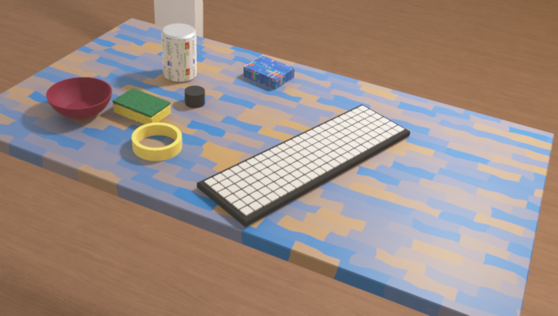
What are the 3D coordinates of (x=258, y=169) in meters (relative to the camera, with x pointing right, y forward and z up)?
(-0.037, 1.111, -0.020)

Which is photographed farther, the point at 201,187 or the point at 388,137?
the point at 388,137

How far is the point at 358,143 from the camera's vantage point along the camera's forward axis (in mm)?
1201

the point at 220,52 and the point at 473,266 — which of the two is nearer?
the point at 473,266

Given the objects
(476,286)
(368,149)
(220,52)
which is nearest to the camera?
(476,286)

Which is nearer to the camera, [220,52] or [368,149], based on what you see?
[368,149]

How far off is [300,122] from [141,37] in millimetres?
515

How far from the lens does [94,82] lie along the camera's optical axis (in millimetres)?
1279

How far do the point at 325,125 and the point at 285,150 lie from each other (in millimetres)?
120

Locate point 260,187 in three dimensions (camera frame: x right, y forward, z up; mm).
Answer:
(-31, 1071, -51)

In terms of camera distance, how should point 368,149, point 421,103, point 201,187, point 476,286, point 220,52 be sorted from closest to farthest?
point 476,286, point 201,187, point 368,149, point 421,103, point 220,52

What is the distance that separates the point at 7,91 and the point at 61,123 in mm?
176

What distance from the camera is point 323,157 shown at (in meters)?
1.153

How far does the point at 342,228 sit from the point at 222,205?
203mm

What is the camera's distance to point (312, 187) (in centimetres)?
109.4

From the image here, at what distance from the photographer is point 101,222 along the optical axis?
2090mm

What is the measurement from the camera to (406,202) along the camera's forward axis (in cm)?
109.1

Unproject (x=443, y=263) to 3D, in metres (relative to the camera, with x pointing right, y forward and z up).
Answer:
(0.257, 0.975, -0.165)

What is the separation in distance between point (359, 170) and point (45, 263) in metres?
1.203

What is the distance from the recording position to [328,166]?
1.133 meters

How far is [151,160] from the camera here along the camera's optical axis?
1.138m

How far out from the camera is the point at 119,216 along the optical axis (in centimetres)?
212.2

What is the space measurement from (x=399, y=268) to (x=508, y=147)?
1.463 feet
